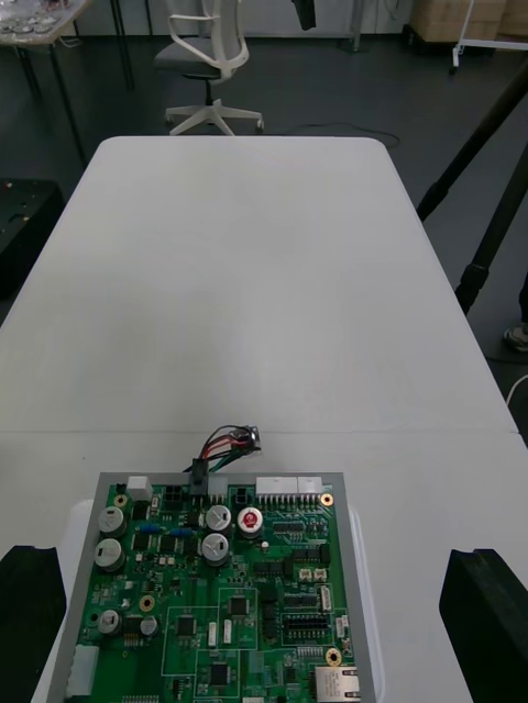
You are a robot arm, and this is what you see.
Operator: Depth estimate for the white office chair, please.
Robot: 2430 mm.
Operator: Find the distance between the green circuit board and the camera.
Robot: 275 mm.
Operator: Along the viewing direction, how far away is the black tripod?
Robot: 960 mm.
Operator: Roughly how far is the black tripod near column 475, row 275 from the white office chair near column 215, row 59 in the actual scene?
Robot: 2218 mm.
